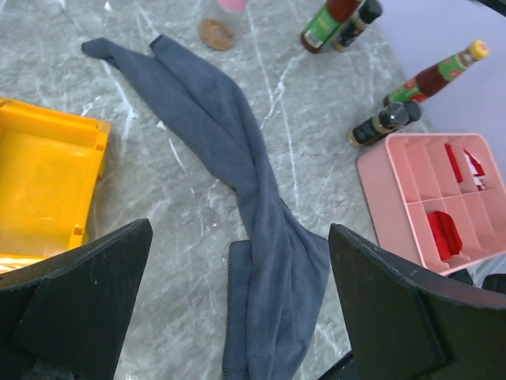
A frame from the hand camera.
**How much more must the gripper move forward for its fingers to be level with the grey-blue cloth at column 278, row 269?
A) 10.8 cm B) 49.4 cm C) 23.1 cm D) 5.0 cm**
A

**Does the yellow plastic bin at column 51, row 150 appear on the right-hand side relative to the gripper?
A) No B) Yes**
A

**Along the gripper's forward direction, how far do the fingertips have left to the yellow plastic bin at column 51, row 150?
A) 18.6 cm B) 33.2 cm C) 59.1 cm**
A

